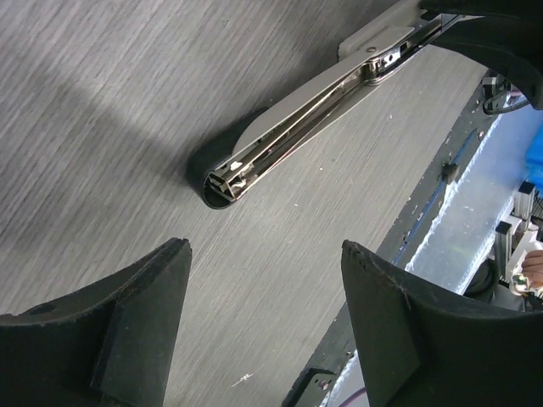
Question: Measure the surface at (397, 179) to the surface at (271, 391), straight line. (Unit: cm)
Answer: Around 25.9 centimeters, point to point.

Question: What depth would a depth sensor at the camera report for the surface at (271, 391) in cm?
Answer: The surface at (271, 391) sits about 34.4 centimeters away.

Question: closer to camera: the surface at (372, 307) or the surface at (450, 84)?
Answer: The surface at (372, 307) sits closer.

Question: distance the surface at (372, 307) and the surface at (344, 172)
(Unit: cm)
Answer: That's roughly 19.0 centimeters.

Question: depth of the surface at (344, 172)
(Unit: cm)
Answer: Roughly 28.4 centimeters.

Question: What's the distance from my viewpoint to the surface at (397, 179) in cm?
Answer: About 35.4 centimeters from the camera.

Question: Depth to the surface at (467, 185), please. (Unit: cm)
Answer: That's 51.3 centimeters.

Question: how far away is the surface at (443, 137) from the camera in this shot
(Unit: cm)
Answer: About 39.5 centimeters from the camera.

